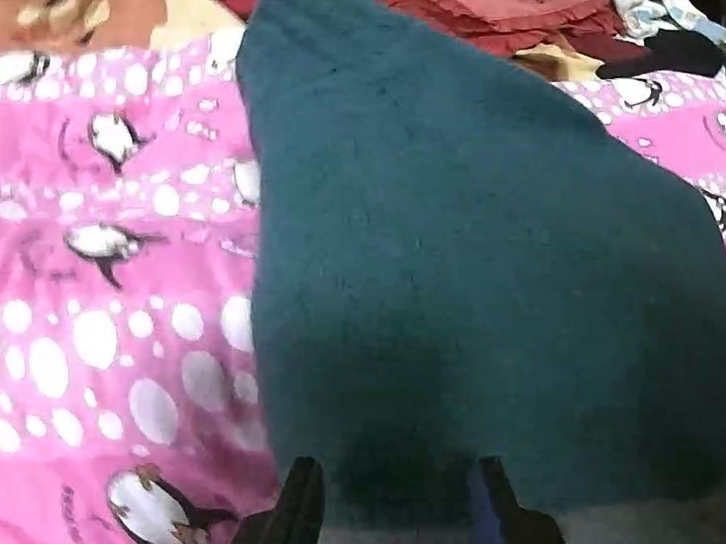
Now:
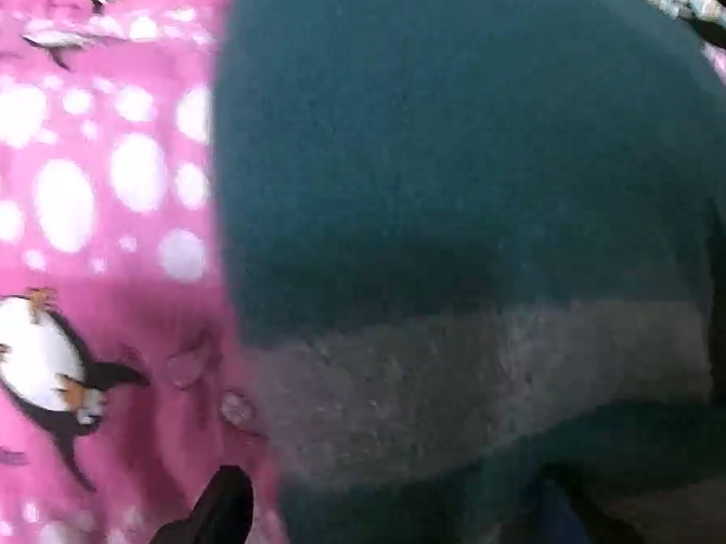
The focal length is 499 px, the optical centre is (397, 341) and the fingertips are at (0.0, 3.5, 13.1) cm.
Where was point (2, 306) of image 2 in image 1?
[118, 480]
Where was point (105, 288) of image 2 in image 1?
[196, 463]
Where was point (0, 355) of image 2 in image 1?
[122, 513]
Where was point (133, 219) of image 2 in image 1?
[207, 413]
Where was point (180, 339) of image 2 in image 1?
[256, 489]
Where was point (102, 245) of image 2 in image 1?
[189, 437]
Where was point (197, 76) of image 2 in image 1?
[235, 285]
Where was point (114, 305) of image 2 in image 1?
[204, 473]
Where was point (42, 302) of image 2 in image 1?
[149, 475]
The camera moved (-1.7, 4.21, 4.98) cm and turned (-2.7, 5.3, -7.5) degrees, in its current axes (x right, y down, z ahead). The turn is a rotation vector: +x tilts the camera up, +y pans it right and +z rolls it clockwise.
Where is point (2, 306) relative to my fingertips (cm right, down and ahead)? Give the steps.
In image 1: (118, 480)
Lens distortion: too large to triangulate
Depth by eye ≈ 11.2 cm
Right of the camera ≈ -11.5 cm
Down from the camera ≈ -1.0 cm
From the fingertips = (right, down, depth) − fingertips = (-11.5, -1.0, 11.2) − (0.0, 3.5, 13.1) = (-11.5, -4.5, -1.9) cm
Would the fingertips close on that exact spot? no
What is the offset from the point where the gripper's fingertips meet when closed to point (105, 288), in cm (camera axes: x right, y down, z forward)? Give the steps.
In image 1: (196, 463)
Lens distortion: too large to triangulate
Depth by eye ≈ 12.2 cm
Right of the camera ≈ -8.2 cm
Down from the camera ≈ -1.5 cm
From the fingertips = (right, down, depth) − fingertips = (-8.2, -1.5, 12.2) − (0.0, 3.5, 13.1) = (-8.2, -5.0, -0.9) cm
Would the fingertips close on that exact spot? no
